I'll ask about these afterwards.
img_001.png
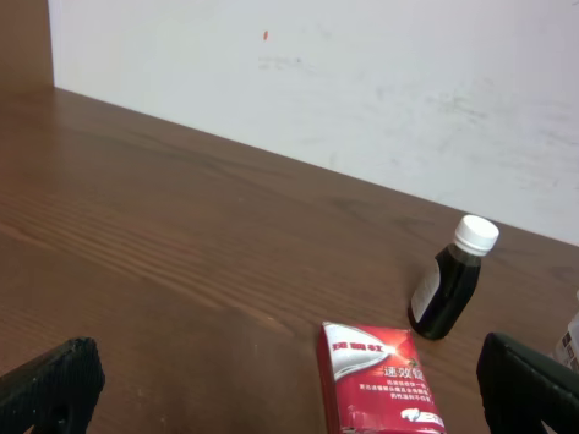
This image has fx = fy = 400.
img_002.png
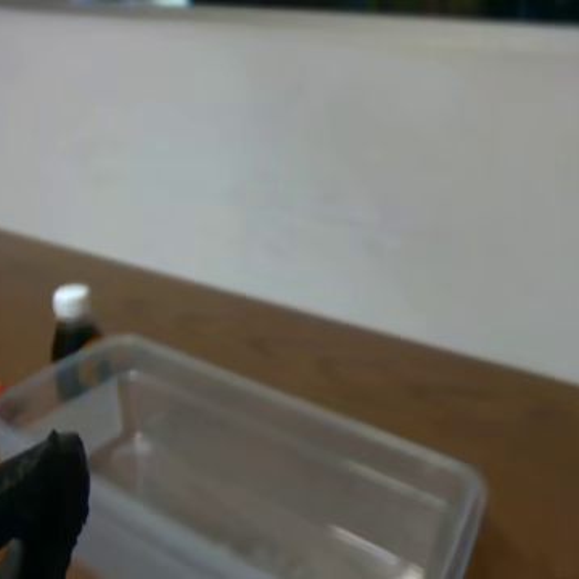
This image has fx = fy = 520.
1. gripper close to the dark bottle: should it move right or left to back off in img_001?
Left
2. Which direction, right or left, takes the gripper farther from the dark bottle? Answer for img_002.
Right
